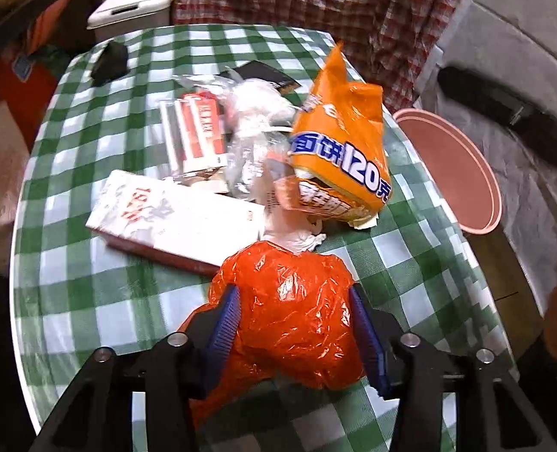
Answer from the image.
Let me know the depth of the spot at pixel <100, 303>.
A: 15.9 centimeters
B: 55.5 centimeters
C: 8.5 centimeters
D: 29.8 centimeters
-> A
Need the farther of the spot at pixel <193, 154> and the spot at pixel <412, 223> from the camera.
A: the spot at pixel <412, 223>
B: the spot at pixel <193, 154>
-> A
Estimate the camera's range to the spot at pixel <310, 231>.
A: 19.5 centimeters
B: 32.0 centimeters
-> A
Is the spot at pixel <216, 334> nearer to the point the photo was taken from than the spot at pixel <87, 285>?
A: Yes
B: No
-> A
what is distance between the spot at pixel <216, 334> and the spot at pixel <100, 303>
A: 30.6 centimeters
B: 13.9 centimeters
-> B
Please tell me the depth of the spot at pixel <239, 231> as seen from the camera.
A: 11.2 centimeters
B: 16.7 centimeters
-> B
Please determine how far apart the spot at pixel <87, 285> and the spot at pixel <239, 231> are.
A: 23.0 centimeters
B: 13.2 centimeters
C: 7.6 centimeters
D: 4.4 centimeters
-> B
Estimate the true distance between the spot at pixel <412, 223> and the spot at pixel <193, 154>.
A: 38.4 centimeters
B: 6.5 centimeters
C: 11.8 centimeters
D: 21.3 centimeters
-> D
